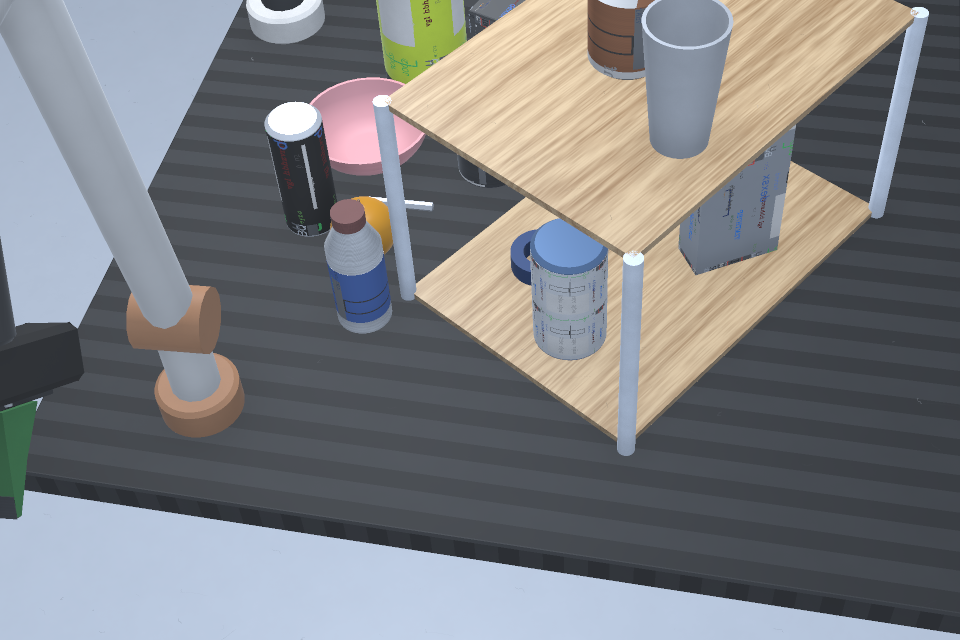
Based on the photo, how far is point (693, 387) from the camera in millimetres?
1258

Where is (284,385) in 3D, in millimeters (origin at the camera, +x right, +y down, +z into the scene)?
(-176, 59, 1285)

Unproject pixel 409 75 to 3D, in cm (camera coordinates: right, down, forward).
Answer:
(-7.2, -25.1, 146.8)

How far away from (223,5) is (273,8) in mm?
1697

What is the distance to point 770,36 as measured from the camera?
1.192 metres

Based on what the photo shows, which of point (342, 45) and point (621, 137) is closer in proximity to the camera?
point (621, 137)

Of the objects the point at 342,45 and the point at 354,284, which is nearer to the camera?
the point at 354,284

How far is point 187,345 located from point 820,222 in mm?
611

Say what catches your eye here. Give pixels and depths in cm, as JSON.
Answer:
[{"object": "bottle", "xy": [357, 269], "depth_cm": 125.4}, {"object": "cup", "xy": [684, 71], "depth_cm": 102.7}]

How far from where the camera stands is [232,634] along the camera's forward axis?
218.1 cm

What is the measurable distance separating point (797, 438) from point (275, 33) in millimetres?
746

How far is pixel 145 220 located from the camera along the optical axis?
3.443 ft

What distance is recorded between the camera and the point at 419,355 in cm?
129.9

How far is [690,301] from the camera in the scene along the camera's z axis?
1.314m

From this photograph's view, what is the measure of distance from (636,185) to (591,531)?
11.34 inches

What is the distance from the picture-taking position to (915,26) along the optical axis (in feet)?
3.952

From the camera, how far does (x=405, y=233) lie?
1276 millimetres

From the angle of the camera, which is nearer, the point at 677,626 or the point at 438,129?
the point at 438,129
